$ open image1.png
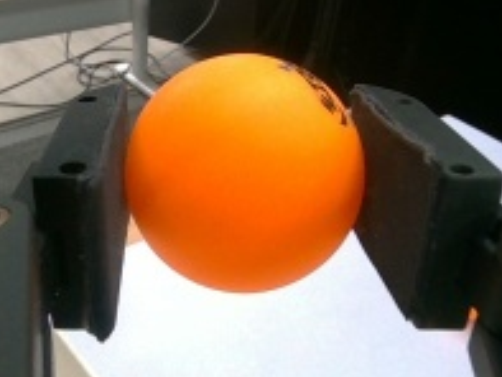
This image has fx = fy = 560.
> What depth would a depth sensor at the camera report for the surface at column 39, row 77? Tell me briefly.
Around 218.0 cm.
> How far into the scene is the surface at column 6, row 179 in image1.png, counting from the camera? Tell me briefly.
Its depth is about 160.3 cm.
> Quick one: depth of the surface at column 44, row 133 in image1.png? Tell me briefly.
Somewhere near 184.2 cm.
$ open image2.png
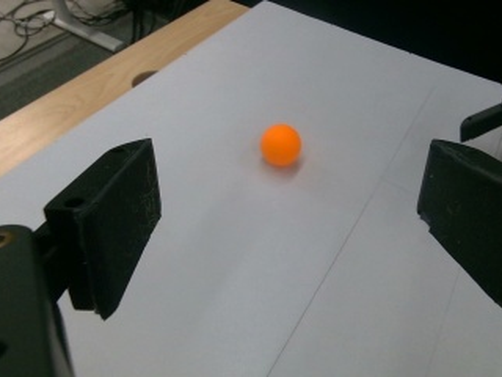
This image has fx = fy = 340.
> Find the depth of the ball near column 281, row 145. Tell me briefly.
Depth: 31.5 cm.
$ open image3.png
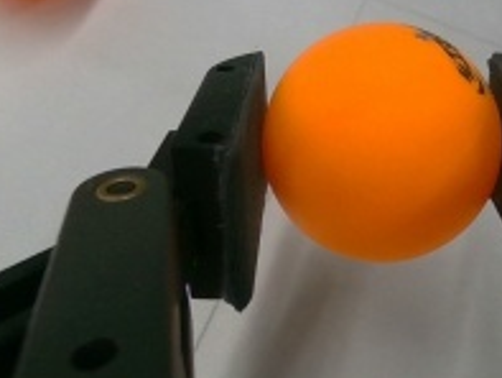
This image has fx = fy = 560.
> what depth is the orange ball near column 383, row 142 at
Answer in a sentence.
The camera is 6.8 cm from the orange ball near column 383, row 142.
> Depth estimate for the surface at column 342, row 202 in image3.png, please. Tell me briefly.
Roughly 7.3 cm from the viewpoint.
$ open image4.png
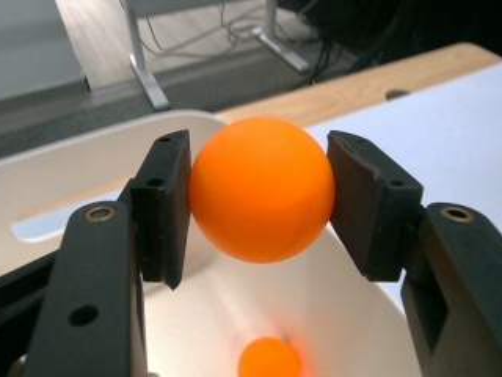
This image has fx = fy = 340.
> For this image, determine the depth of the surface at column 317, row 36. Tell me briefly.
The surface at column 317, row 36 sits about 215.3 cm away.
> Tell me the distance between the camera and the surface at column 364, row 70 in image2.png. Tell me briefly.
The depth is 45.1 cm.
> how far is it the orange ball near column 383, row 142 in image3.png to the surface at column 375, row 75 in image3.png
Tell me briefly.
Straight line: 0.9 cm.
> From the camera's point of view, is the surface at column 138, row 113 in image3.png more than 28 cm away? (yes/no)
no
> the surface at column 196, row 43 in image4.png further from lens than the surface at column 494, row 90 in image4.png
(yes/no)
yes
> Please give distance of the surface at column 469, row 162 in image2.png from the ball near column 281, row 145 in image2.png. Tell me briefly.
Estimated: 23.7 cm.
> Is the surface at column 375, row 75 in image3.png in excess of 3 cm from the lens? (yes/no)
yes
